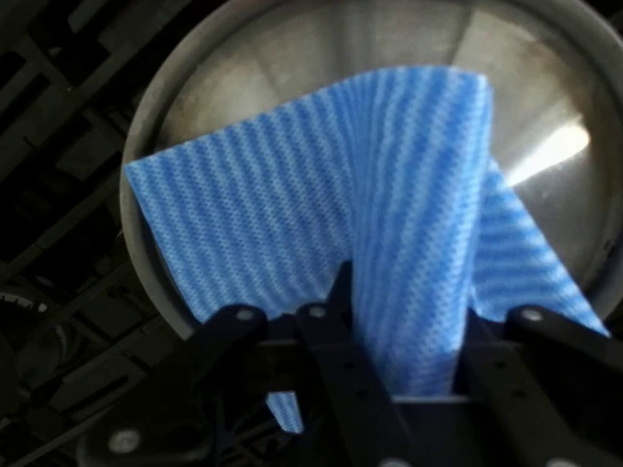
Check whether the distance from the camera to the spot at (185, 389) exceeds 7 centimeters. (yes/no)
Yes
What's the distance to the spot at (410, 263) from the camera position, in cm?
12.3 centimeters
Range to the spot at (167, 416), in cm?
8.8 centimeters
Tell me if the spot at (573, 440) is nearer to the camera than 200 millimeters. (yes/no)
Yes
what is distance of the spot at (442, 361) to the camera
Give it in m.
0.119 meters
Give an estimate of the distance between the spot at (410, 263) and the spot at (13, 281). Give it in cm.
34.4 centimeters
